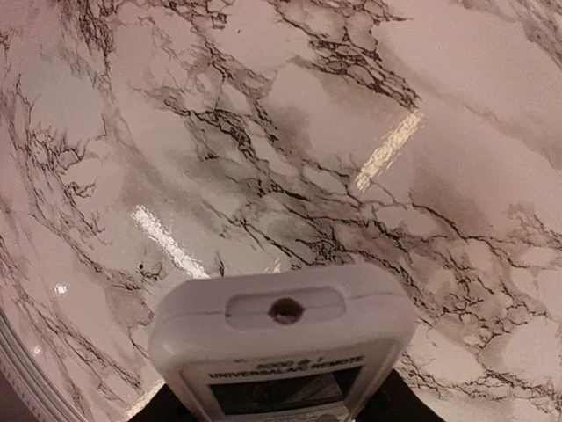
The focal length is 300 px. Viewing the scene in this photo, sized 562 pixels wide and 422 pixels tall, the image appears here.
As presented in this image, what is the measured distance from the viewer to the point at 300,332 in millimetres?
46

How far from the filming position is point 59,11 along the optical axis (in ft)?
0.62

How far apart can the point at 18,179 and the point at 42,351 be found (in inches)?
6.70

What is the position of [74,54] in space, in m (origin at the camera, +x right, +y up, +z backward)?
(-0.161, 0.123, -0.184)

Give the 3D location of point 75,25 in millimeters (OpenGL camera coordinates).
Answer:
(-167, 154, -184)

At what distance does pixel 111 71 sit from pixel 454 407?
1.068 feet

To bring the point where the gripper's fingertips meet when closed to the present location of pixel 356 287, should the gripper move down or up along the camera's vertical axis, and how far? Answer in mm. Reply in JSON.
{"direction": "up", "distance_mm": 37}

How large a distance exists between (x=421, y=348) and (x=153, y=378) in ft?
0.60

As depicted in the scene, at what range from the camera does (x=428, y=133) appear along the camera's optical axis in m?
0.14

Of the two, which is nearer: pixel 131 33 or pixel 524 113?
pixel 524 113

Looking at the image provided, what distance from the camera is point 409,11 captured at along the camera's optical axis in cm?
13.5

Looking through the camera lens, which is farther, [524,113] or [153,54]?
[153,54]

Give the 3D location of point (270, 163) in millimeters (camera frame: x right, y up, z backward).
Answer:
(-2, 24, -158)

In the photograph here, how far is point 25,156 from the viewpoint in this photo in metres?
0.20

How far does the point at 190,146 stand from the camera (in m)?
0.17

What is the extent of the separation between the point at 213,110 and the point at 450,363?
0.670 ft

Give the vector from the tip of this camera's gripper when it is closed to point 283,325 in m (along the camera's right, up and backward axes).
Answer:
(-0.001, 0.033, 0.048)

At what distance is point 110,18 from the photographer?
6.90 inches

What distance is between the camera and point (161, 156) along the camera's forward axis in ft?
0.56

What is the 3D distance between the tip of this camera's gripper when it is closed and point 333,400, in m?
0.04

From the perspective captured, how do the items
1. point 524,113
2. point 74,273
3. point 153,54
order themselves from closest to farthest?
point 524,113 < point 153,54 < point 74,273

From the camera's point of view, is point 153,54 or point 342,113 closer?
point 342,113

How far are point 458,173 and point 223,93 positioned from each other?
0.444ft

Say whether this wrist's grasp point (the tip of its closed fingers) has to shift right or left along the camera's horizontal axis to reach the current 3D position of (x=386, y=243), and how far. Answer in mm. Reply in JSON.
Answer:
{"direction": "right", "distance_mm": 56}

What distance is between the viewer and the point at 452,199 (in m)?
0.14

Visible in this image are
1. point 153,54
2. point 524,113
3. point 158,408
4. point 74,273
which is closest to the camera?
point 158,408

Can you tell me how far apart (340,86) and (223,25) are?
8.1 centimetres
